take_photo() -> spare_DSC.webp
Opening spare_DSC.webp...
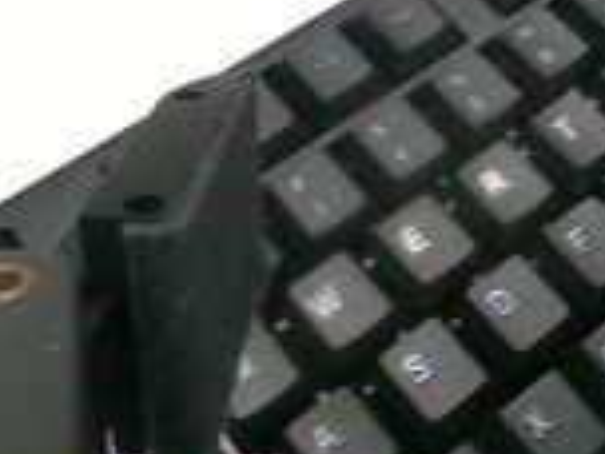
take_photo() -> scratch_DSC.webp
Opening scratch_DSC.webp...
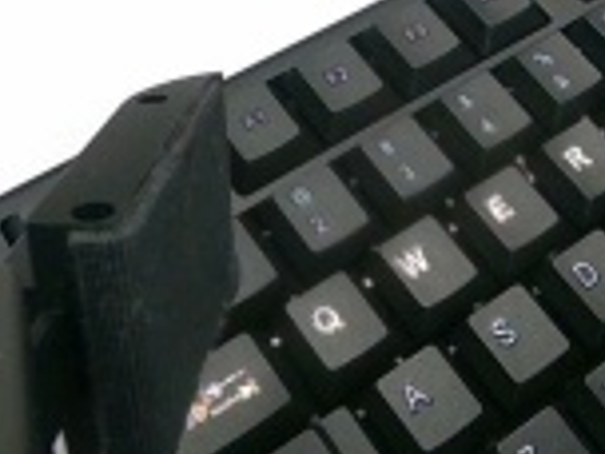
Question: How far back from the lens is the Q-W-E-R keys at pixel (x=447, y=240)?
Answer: 14.9 centimetres

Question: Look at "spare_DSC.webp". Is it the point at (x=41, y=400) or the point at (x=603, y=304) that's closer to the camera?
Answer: the point at (x=41, y=400)

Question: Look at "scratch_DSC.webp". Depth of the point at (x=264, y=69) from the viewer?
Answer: 17.0 centimetres

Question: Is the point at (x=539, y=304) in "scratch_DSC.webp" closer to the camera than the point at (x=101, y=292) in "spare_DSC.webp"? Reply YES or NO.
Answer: NO

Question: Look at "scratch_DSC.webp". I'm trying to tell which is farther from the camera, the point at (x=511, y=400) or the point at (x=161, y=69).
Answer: the point at (x=161, y=69)

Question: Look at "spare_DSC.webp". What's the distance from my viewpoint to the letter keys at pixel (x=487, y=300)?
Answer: 14.4 centimetres

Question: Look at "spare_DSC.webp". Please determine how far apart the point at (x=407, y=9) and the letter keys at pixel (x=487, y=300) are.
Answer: 6.5 centimetres

